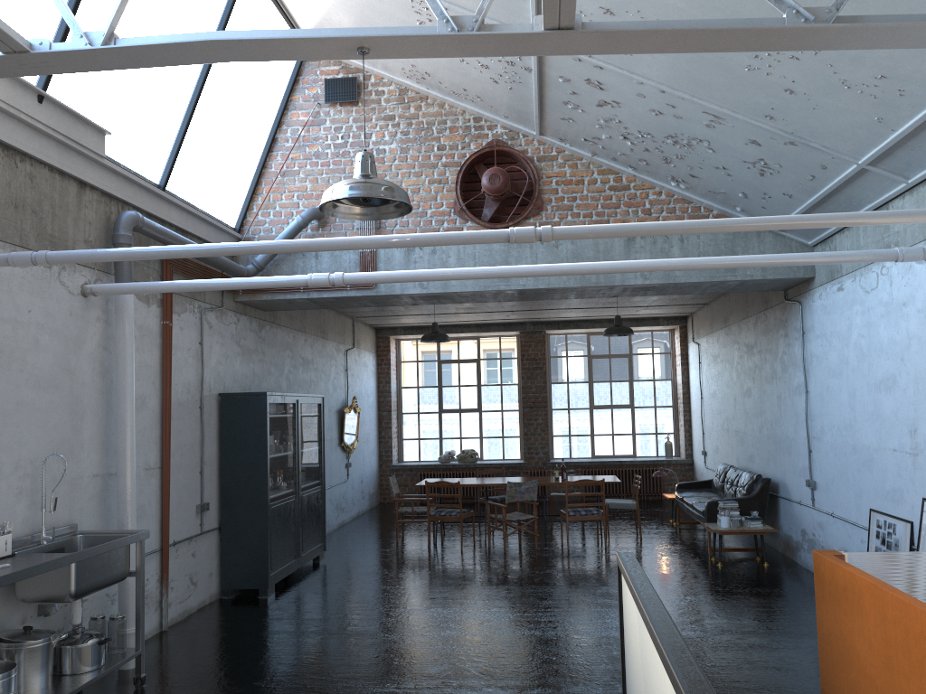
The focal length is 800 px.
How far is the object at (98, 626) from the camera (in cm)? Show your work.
Endpoints: (103, 613), (103, 635)
True size ≈ 16.6 cm
Apparent size = 635 - 613 = 22 px
Distance = focal length · true size / apparent size = 800 · 16.6 / 22 = 603.6 cm
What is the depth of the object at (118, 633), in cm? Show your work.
Endpoints: (116, 613), (116, 652)
True size ≈ 28.8 cm
Apparent size = 652 - 613 = 39 px
Distance = focal length · true size / apparent size = 800 · 28.8 / 39 = 590.8 cm
